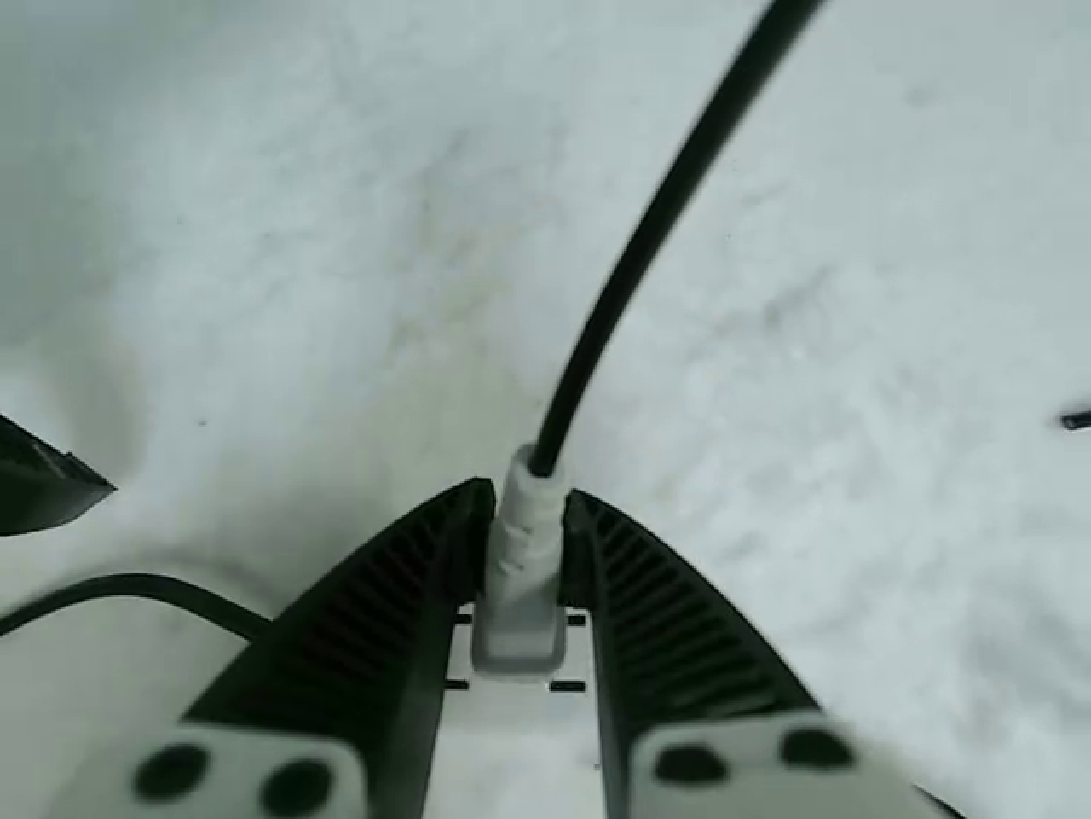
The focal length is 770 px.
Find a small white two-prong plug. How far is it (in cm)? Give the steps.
Position in the image: (520, 589)
Edges: (486, 559), (561, 563)
Span in the image = √((561 − 486)² + (563 − 559)²) = 75 px
Real span ≈ 1.2 cm
Depth = focal length × real span / span in the image = 770 × 1.2 / 75 = 12.3 cm
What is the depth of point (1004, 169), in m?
0.227
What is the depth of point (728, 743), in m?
0.076
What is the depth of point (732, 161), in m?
0.226
